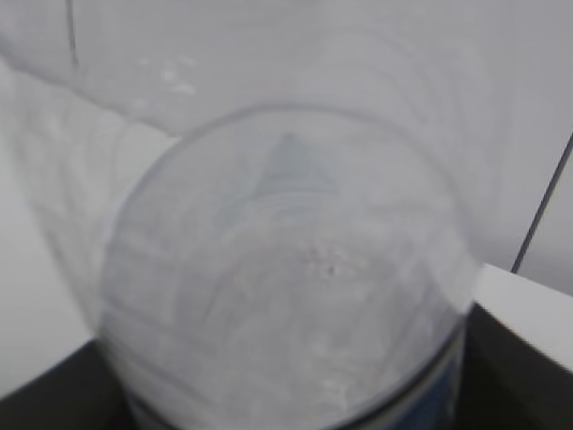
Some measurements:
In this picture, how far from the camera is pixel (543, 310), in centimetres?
Around 32.0 cm
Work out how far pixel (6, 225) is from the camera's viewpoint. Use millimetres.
Around 341 mm
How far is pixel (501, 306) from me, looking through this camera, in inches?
Around 12.6 in
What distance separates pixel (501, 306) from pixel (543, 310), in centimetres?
Around 2.6 cm
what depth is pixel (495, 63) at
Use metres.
Around 0.293 m
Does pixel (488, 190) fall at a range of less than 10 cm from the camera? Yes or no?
No
